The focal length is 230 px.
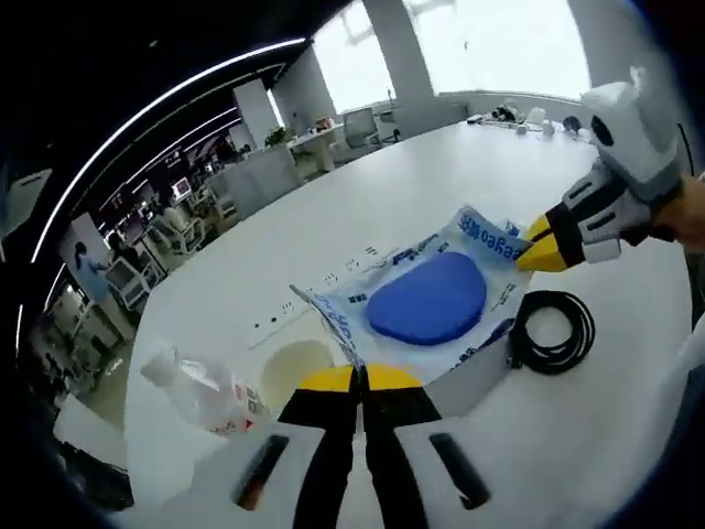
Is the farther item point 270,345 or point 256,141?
point 256,141

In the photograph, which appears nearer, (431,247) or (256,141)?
(431,247)

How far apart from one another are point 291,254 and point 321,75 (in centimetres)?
454.0

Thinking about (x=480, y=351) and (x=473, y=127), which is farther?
(x=473, y=127)

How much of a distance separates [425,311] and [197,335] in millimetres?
438

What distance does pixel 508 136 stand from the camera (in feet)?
2.45

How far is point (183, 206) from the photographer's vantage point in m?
1.97

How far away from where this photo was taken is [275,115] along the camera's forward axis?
4802 mm

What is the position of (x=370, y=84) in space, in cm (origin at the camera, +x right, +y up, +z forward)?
(16.4, 262.1, 269.6)

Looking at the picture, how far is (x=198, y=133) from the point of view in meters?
4.07

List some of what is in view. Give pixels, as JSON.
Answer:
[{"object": "clear plastic bottle", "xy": [204, 391]}, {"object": "clear plastic bag", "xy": [500, 281]}, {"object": "coiled black cable", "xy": [556, 331]}]

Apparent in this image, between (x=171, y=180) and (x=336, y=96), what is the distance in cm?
312.6

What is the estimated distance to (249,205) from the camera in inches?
52.43

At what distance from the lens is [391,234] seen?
16.55 inches

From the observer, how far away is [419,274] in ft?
0.65

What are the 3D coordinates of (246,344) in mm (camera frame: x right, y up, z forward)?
(-177, -129, 316)

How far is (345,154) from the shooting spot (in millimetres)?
2810

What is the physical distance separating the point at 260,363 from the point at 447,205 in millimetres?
438
